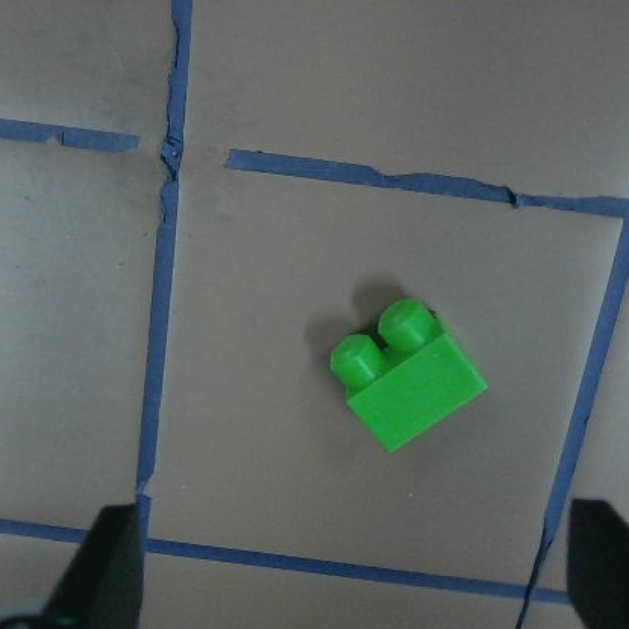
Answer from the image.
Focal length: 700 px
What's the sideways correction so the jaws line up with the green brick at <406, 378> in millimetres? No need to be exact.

Roughly 41 mm right for the green brick at <406, 378>.

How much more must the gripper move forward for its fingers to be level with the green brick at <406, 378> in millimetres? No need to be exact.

Something like 194 mm.

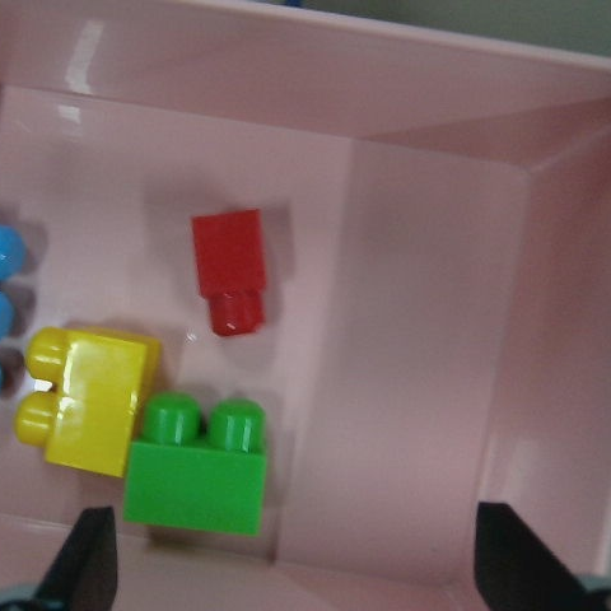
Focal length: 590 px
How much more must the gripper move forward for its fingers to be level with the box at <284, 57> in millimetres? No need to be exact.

Something like 75 mm.

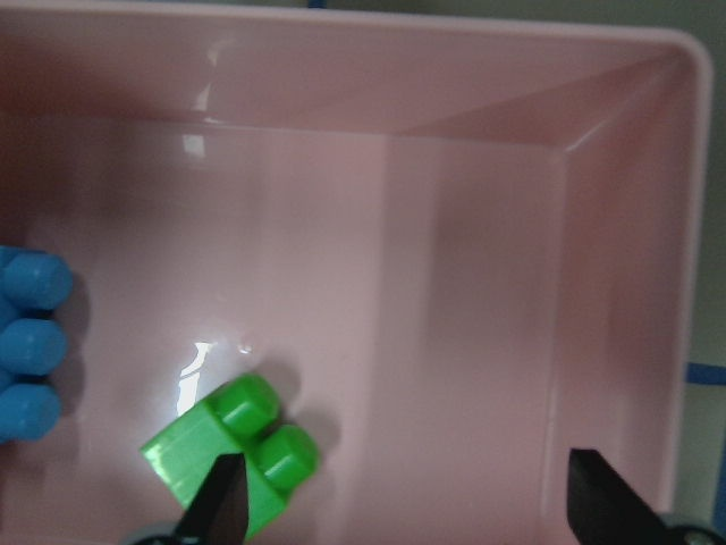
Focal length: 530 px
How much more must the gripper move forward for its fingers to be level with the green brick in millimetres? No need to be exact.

Something like 77 mm.

